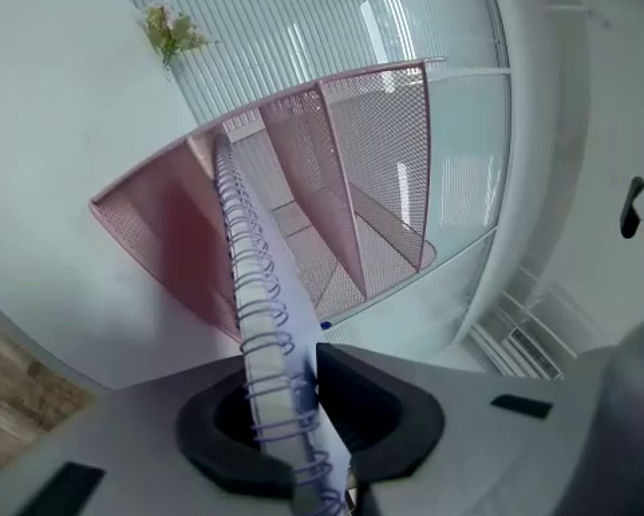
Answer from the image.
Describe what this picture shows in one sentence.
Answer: A gripper with black fingertips holds a spiral-bound notebook at a pink mesh organizer with several compartments, which stands on a white surface.
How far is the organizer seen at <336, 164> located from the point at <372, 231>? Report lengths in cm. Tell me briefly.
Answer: roughly 21.1 cm
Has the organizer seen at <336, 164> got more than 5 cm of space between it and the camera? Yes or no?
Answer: Yes
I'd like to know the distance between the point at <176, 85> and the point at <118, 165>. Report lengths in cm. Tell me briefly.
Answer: That's roughly 45.9 cm.
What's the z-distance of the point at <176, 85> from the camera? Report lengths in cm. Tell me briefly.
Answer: 32.7 cm.
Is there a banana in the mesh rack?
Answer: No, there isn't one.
